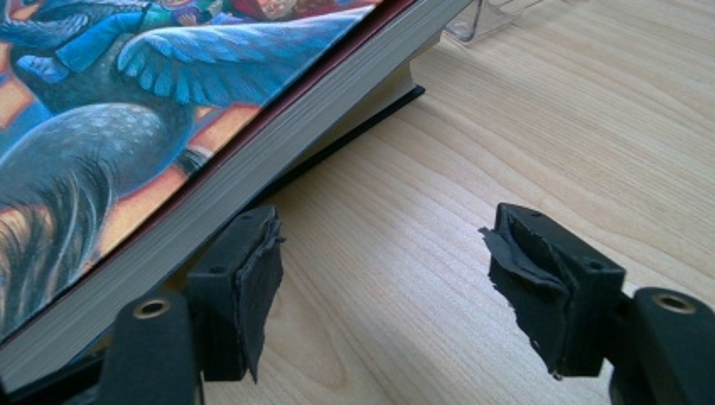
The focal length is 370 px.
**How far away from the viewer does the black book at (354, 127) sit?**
approx. 19.7 cm

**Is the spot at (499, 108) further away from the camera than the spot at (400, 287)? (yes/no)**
yes

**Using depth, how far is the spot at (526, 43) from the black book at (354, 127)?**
approx. 13.5 cm

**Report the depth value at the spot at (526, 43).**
approx. 23.8 cm

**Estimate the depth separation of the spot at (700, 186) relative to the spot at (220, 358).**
approx. 10.2 cm

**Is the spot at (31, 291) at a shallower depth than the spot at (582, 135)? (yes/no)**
yes

